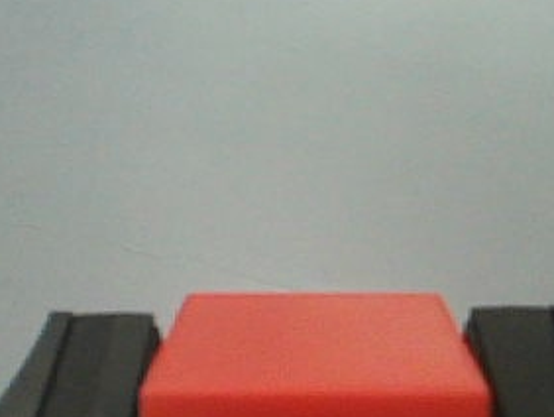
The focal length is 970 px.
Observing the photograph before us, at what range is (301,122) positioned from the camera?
1757 millimetres

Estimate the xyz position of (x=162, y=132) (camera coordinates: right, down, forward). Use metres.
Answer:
(-0.198, -0.131, 1.674)

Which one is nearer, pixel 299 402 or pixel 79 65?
pixel 299 402

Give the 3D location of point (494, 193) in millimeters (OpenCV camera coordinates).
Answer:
(341, -23, 1521)

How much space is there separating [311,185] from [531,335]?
1465 mm

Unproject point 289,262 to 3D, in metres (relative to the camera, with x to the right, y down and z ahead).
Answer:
(0.020, 0.081, 1.482)

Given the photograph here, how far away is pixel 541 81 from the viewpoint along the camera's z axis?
1689 mm

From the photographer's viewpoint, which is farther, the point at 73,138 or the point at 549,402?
the point at 73,138

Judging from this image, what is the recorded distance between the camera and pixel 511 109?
163.6 cm

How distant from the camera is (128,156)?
1.628 meters

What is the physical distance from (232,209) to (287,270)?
0.490 feet

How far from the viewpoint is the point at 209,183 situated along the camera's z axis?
1.621m

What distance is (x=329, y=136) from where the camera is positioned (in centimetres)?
167.9

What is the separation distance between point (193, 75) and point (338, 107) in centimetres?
28.0

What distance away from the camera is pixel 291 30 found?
2050 millimetres

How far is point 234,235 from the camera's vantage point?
1.535 m

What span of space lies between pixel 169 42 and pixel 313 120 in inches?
11.67

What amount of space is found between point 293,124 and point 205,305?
164.2 cm

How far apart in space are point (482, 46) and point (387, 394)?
1764 mm

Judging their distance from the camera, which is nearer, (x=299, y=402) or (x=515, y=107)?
(x=299, y=402)

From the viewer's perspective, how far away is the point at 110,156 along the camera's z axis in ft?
5.289
